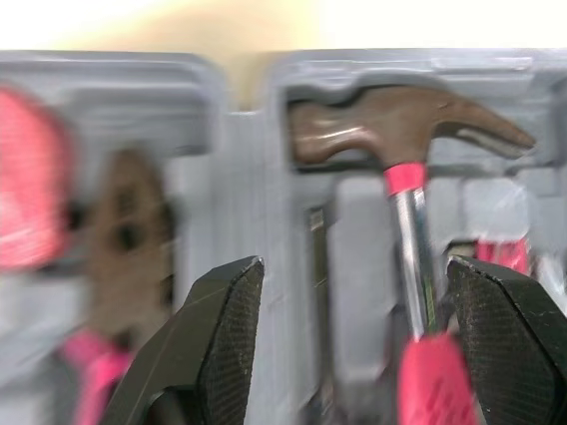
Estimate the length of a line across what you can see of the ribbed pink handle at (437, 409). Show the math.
Physical size ≈ 2.1 cm
Edges: (398, 415), (472, 405)
Size in pixels = √((472 − 398)² + (415 − 405)²) = 75 px
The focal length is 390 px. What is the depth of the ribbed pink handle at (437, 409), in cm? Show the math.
Distance from the camera = focal length × physical size / size in pixels = 390 × 2.1 / 75 = 10.9 cm
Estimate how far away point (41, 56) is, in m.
0.12
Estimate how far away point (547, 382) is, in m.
0.06
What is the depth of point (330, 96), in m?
0.13
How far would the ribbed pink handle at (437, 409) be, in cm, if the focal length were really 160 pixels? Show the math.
Distance from the camera = focal length × physical size / size in pixels = 160 × 2.1 / 75 = 4.5 cm
